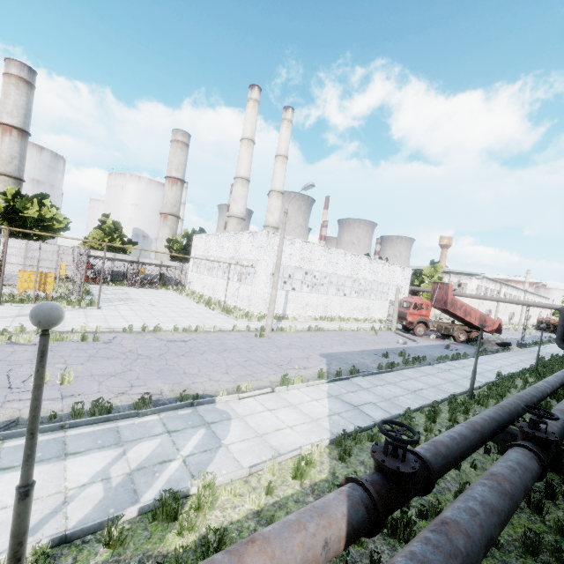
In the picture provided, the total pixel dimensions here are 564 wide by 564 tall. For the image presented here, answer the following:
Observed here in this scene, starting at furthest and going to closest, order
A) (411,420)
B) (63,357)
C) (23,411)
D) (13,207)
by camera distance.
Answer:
(13,207) > (63,357) > (411,420) > (23,411)

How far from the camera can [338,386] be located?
11.6 meters

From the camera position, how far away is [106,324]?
15680 mm

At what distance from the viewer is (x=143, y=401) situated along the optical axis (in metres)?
7.64

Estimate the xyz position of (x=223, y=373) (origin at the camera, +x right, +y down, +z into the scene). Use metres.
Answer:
(-2.32, 3.61, 11.15)

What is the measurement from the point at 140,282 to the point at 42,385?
36754 mm

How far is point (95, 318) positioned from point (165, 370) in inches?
360

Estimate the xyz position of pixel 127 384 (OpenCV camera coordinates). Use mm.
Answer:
(-4923, 3268, 8977)

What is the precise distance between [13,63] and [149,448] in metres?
93.8

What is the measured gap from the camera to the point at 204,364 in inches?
464

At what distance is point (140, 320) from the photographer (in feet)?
58.4

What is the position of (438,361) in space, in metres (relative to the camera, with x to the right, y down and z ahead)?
(10.14, 5.17, 18.28)

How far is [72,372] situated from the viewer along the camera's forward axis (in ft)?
27.6

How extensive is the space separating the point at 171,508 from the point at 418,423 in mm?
7162

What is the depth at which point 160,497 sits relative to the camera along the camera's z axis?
4707mm

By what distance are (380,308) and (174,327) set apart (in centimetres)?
2900

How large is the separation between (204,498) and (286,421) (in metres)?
3.46

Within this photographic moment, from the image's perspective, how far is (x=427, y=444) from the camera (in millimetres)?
5594

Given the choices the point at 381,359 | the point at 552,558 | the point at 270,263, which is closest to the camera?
the point at 552,558

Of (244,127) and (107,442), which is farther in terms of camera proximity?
(244,127)

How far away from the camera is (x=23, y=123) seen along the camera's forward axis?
209ft

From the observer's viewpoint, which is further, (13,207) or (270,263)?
(13,207)
